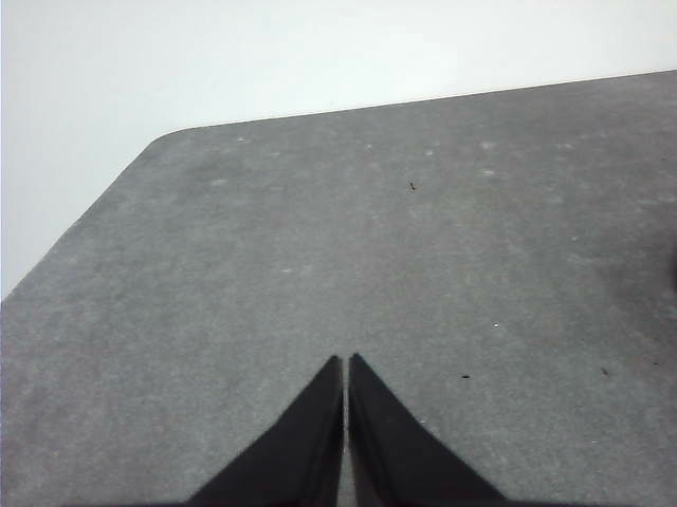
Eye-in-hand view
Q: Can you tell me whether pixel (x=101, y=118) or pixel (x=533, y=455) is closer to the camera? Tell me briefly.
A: Pixel (x=533, y=455) is closest.
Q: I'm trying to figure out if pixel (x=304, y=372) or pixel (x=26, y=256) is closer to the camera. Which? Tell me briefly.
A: It looks like pixel (x=304, y=372) is nearer.
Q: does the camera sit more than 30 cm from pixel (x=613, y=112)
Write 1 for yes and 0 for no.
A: 1
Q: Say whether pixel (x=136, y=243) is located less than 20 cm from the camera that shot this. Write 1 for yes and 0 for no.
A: 0
